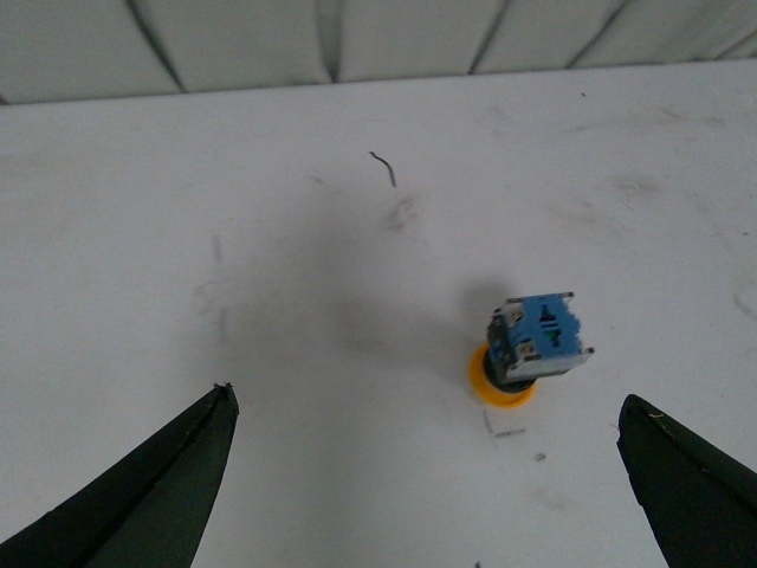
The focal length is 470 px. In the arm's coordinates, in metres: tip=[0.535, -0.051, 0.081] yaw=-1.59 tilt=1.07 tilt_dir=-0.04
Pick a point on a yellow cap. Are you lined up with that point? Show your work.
Yellow cap: at (495, 397)
Spot straight below the gripper: (376, 497)
Gap right in the image ≈ 0.063 m
Gap up in the image ≈ 0.050 m
Image right, in the arm's axes = (cos(yaw), sin(yaw)) = (cos(-1.59), sin(-1.59)) = (-0.019, -1.000)
Image up, in the arm's axes = (-sin(yaw), cos(yaw)) = (1.000, -0.019)
Move = gap right · image right + gap up · image up = 0.063 · (-0.019, -1.000) + 0.050 · (1.000, -0.019) = (0.049, -0.064) m
New position = tip + move = (0.535, -0.051) + (0.049, -0.064) = (0.584, -0.115) m
Length of the move = √(0.049² + (-0.064)²) = 0.081 m
Lined up (within 0.02 m)? 0.081 ≥ 0.02, so no
